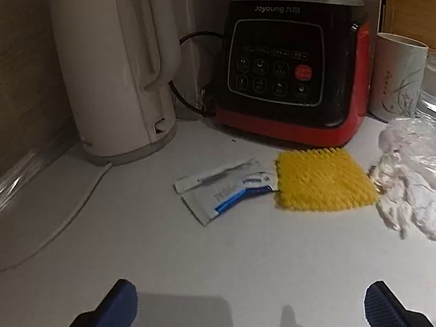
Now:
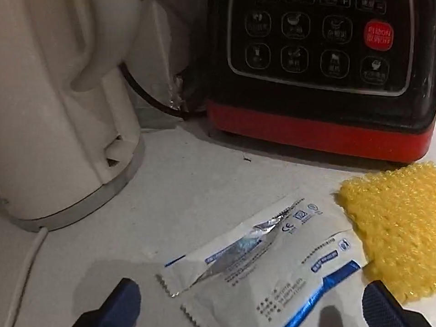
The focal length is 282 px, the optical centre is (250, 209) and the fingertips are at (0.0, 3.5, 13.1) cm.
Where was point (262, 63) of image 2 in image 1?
[244, 86]
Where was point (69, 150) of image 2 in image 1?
[136, 120]
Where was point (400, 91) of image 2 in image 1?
[315, 103]
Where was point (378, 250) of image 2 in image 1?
[286, 185]
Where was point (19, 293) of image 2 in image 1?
[80, 206]
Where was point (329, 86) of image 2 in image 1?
[277, 101]
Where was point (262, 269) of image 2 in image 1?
[222, 182]
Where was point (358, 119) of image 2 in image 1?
[293, 120]
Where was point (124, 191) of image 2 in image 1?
[162, 150]
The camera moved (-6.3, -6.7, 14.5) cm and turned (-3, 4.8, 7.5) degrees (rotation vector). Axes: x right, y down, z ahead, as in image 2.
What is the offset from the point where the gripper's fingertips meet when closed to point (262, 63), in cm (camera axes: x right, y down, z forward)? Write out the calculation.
In image 1: (244, 86)
Lens distortion: significant, but it mostly cancels in the depth
Without the rotation = (244, 86) rotated by (3, -4.8, -7.5) degrees = (202, 70)
Disparity in x = 202 − 262 = -60 px
Pixels from centre = 202 − 250 = -48 px
Depth = (focal length × move right − pixels from centre × move ahead) ÷ disparity = (282 × (-6.3) − (-48) × 14.5) ÷ (-60) = (-1776.6 − (-696)) ÷ (-60) = -1080.6 ÷ (-60) = 18.0 cm
Right of the camera ≈ 0.9 cm
Down from the camera ≈ -10.3 cm
Offset = (right, down, depth) − fingertips = (0.9, -10.3, 18.0) − (0.0, 3.5, 13.1) = (0.9, -13.8, 4.9) cm
Between the fingers? no
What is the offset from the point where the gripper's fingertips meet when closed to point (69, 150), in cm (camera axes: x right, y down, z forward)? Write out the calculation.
In image 1: (136, 120)
Lens distortion: too large to triangulate
Depth by eye ≈ 15.3 cm
Right of the camera ≈ -11.7 cm
Down from the camera ≈ -3.8 cm
Offset = (right, down, depth) − fingertips = (-11.7, -3.8, 15.3) − (0.0, 3.5, 13.1) = (-11.7, -7.3, 2.2) cm
Between the fingers? no
